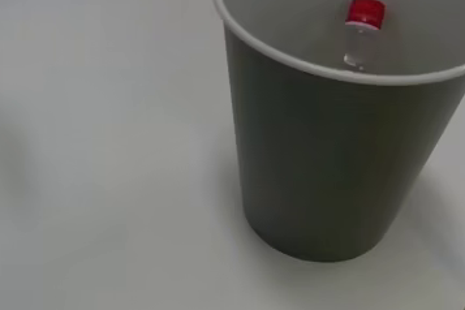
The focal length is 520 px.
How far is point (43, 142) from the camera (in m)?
0.55
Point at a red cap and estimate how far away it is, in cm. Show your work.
Position in the image: (364, 12)
Endpoints: (349, 7), (383, 15)
Span in the image = √((383 - 349)² + (15 - 7)²) = 35 px
True span ≈ 3.1 cm
Depth = focal length · true span / span in the image = 520 · 3.1 / 35 = 46.1 cm
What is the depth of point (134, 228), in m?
0.49
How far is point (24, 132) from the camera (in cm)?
56.0
